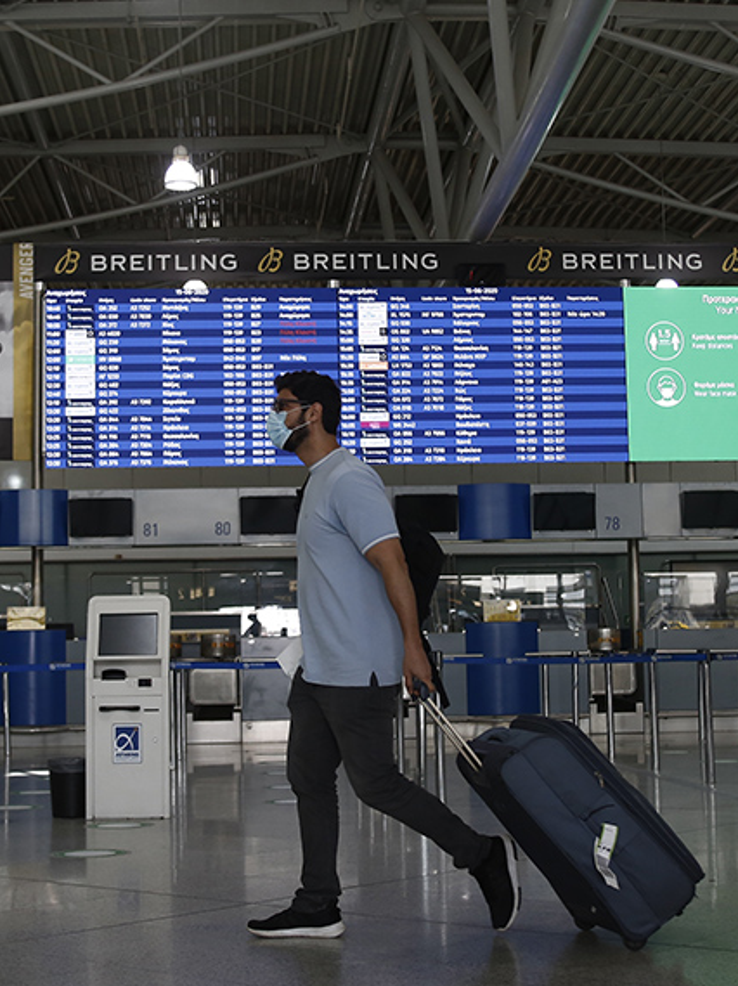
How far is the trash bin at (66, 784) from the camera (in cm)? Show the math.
Edges: (66, 757), (67, 819)
Physical span ≈ 33.8 cm
Span in the image = sqrt((67 - 66)^2 + (819 - 757)^2) = 62 px
Focal length ≈ 1410 px
Distance = focal length * physical span / span in the image = 1410 * 33.8 / 62 = 768.7 cm
